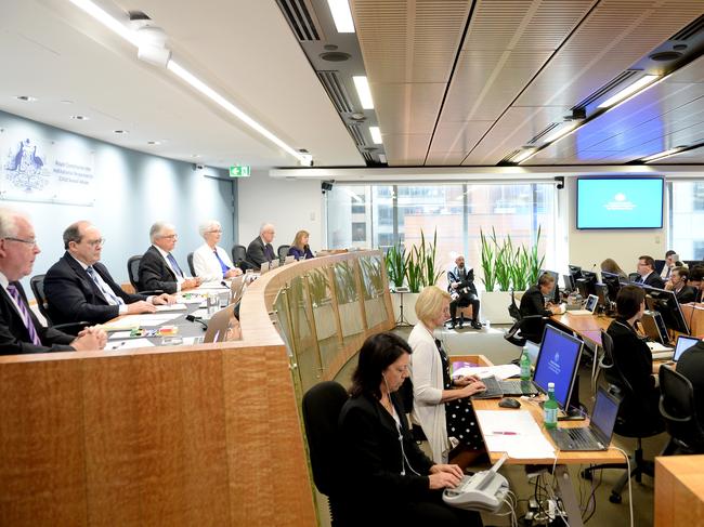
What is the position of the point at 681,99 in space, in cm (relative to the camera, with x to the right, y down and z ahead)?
(344, -172, 625)

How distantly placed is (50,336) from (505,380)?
2.72 meters

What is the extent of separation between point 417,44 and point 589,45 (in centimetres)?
126

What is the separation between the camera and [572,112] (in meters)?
6.84

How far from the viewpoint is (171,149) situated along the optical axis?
363 inches

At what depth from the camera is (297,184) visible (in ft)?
42.6

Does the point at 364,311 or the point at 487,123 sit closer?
the point at 487,123

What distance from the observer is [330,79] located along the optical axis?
5418 mm

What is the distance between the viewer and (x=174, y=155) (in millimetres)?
9883

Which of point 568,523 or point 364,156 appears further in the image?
point 364,156

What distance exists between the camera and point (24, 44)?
4043 mm

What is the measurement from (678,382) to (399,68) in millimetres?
3121

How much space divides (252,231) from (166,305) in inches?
327

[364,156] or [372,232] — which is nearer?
[364,156]

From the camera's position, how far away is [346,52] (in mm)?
4605

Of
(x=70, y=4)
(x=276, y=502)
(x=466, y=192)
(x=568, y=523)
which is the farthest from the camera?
(x=466, y=192)

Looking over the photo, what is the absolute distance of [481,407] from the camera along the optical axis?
338 centimetres

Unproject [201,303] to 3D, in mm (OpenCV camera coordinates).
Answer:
(-1223, 327, 4883)

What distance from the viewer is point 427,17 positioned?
3705mm

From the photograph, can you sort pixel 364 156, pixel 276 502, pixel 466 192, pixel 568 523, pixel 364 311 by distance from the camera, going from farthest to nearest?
pixel 466 192, pixel 364 156, pixel 364 311, pixel 568 523, pixel 276 502

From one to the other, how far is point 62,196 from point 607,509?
21.2ft

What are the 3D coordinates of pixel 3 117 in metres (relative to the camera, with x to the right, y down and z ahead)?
(-3.56, -1.49, 6.12)

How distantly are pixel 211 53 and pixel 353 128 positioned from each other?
3725mm
